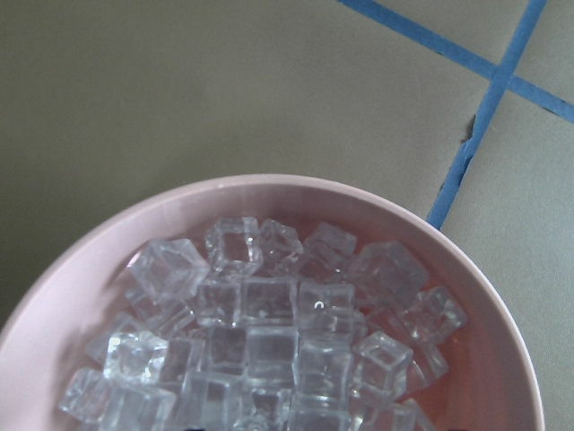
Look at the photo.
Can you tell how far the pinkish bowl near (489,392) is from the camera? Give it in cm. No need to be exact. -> 17 centimeters
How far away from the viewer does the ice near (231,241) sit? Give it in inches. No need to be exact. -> 7 inches
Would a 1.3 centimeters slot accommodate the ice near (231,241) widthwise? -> no
